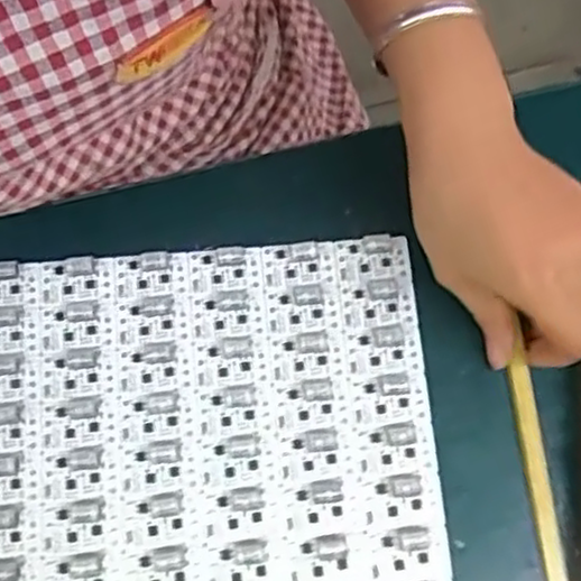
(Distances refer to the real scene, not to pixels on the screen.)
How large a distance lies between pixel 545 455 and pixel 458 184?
0.490 feet

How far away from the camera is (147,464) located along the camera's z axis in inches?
15.35

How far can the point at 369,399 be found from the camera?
40.4 centimetres

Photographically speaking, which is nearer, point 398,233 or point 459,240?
point 459,240

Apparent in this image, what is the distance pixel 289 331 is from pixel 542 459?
145mm

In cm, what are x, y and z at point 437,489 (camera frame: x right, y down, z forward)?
(7.4, 10.1, 39.3)

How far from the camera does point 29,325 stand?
40.6 centimetres

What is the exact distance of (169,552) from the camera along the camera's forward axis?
0.38 metres

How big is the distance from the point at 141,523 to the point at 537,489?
20.1 centimetres

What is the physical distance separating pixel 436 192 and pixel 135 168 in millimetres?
173

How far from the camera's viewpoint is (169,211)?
43.1 cm

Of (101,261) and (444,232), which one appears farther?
(101,261)

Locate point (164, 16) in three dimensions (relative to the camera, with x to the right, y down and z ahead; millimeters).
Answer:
(-44, -95, 268)

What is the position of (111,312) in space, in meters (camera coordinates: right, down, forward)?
(-0.096, 0.012, 0.410)

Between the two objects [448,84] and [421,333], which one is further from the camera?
[421,333]

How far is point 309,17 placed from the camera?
0.60 meters

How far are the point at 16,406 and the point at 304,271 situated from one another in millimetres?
167

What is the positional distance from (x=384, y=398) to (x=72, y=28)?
0.24 metres

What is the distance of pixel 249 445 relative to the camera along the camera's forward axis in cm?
39.3

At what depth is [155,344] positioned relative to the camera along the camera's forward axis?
0.41 m

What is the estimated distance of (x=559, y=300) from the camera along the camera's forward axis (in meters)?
0.36
